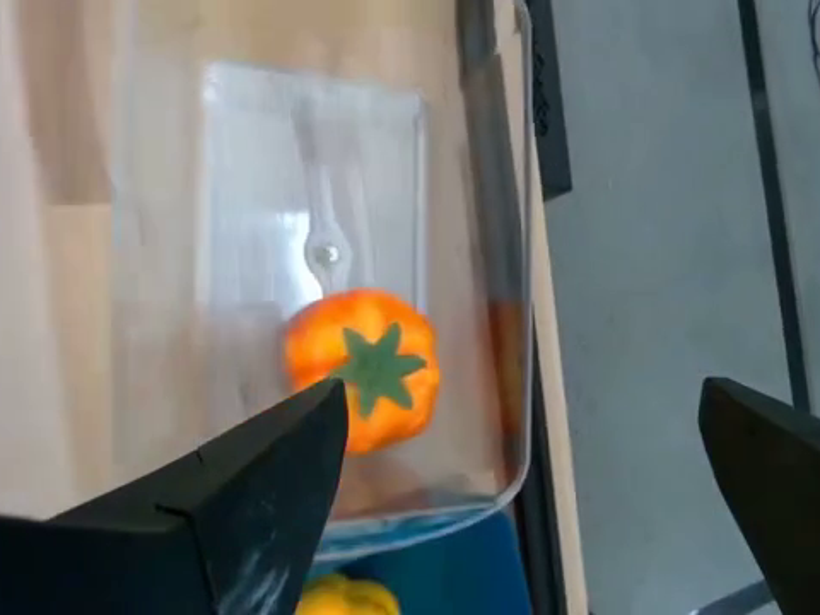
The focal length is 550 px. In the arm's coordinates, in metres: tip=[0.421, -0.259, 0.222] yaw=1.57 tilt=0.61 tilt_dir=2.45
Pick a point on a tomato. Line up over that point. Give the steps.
Tomato: pixel (366, 366)
Where the gripper would land: (333, 380)
Error right in the picture ≈ 0.003 m
Error up in the picture ≈ 0.008 m
Picture right, in the arm's axes = (cos(yaw), sin(yaw)) = (cos(1.57), sin(1.57)) = (0.001, 1.000)
Picture up, in the arm's axes = (-sin(yaw), cos(yaw)) = (-1.000, 0.001)
Move = error right × picture right + error up × picture up = 0.003 × (0.001, 1.000) + 0.008 × (-1.000, 0.001) = (-0.008, 0.003) m
Goal = tip + move = (0.421, -0.259) + (-0.008, 0.003) = (0.413, -0.256) m
Distance to move = √((-0.008)² + 0.003²) = 0.009 m
Lined up to begin with (within 0.02 m)? 0.009 < 0.02, so yes
